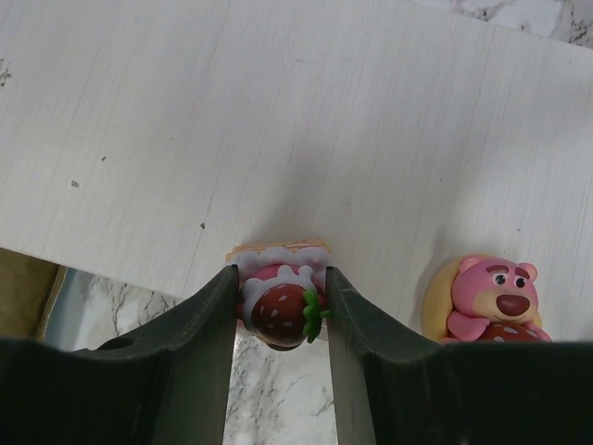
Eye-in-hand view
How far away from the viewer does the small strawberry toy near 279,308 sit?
0.130 meters.

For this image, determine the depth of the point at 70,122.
0.200 meters.

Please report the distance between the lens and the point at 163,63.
0.204 meters.

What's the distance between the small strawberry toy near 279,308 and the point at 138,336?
0.059 meters.

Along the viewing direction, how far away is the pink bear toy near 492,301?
0.156 meters.

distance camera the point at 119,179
0.197 meters.

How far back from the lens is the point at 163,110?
0.201 meters.

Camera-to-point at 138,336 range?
0.078 meters.

